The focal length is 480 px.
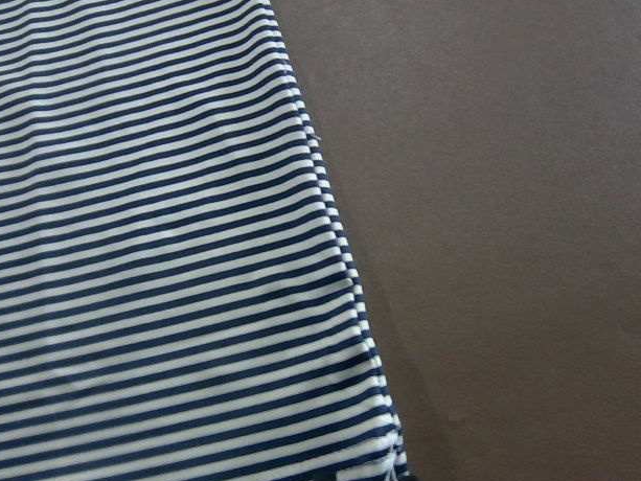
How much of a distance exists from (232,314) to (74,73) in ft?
0.45

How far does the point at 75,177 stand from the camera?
20.4cm

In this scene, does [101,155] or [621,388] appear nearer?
[621,388]

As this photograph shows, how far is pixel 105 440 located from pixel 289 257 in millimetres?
91

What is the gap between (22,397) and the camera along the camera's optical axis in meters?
0.18

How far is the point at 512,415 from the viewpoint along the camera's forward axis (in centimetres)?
16.0

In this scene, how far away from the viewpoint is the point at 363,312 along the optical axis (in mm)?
171

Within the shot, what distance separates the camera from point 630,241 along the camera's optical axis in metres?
0.17

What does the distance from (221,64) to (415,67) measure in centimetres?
8.4

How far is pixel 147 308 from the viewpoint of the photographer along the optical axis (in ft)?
0.60

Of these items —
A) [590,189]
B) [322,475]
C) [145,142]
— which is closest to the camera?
[322,475]

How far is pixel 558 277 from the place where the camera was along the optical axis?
171mm

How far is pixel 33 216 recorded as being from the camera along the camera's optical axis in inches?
7.90

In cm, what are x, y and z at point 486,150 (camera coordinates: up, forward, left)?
(3.5, 18.8, -6.5)

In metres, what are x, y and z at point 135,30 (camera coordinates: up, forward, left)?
(0.097, 0.225, 0.086)

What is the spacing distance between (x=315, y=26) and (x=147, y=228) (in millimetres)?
114

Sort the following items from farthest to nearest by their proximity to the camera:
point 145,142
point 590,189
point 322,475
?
point 145,142 > point 590,189 > point 322,475

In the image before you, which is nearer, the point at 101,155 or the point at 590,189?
the point at 590,189

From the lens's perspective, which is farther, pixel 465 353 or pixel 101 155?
pixel 101 155

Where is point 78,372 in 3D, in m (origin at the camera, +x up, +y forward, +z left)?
(-0.049, 0.179, 0.089)

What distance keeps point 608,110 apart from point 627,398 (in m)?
0.11

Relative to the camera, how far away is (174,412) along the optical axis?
170 mm

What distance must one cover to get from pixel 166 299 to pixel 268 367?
0.05 m
